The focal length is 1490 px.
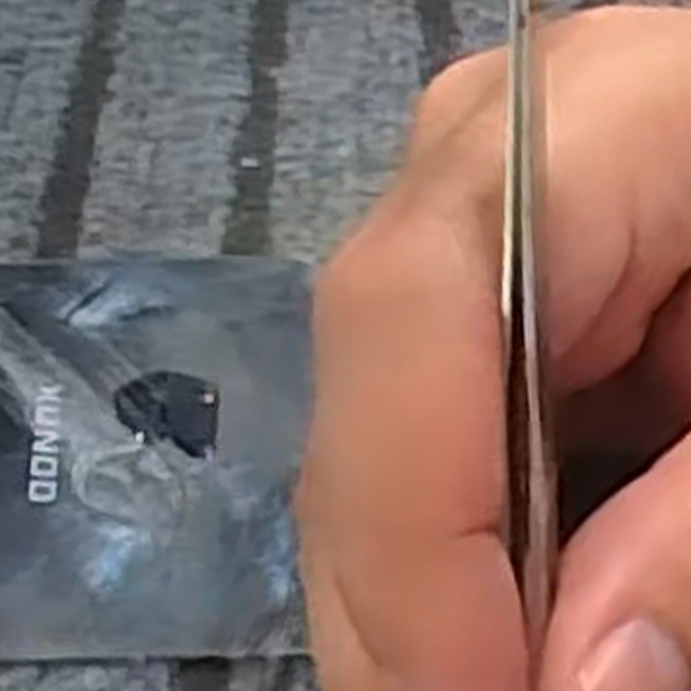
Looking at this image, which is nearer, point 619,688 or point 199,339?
point 619,688

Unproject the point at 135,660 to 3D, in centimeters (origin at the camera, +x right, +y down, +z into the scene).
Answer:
(-3.1, 4.6, 22.1)

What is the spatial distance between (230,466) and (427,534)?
0.320ft

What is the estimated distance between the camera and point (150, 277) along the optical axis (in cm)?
26.6

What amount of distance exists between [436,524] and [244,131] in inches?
6.31

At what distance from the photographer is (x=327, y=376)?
0.15m

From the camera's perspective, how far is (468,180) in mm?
155

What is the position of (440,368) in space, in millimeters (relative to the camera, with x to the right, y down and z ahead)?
(9, 2, 148)

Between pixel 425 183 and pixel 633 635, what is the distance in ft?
0.17

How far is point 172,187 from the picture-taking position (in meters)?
0.28

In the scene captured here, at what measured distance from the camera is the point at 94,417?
0.807 feet

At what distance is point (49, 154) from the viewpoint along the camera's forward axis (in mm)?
286

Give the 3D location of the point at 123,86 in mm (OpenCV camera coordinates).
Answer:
(-45, -53, 301)

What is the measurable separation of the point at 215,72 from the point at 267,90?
0.01m

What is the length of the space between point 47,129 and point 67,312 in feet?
0.16

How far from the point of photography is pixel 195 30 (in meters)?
0.31

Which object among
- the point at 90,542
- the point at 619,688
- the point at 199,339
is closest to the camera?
the point at 619,688

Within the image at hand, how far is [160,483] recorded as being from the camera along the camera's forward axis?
23.8cm

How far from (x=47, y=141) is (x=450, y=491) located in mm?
166

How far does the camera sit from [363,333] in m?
0.15

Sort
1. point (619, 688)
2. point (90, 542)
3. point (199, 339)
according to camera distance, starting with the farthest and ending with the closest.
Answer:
point (199, 339), point (90, 542), point (619, 688)

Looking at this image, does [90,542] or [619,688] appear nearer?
[619,688]
